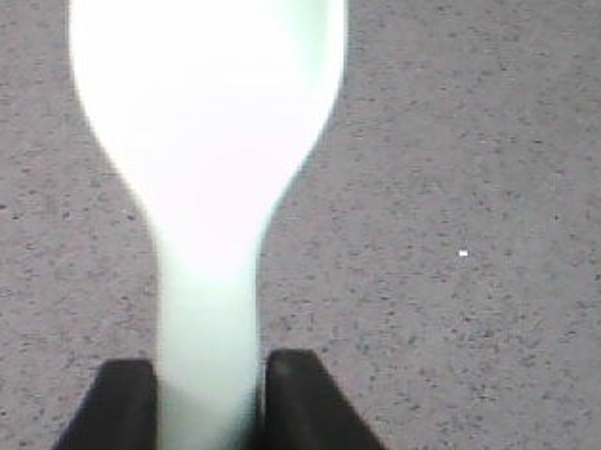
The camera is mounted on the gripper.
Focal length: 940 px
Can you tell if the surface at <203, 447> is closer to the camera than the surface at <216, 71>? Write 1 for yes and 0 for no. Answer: 1
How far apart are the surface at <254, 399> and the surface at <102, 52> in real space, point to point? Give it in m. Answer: Roughly 0.054 m.
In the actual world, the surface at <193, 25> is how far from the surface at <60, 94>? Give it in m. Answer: Approximately 0.368 m.
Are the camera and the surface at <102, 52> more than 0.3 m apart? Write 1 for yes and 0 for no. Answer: 0
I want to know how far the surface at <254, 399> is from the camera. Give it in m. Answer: Roughly 0.119 m.
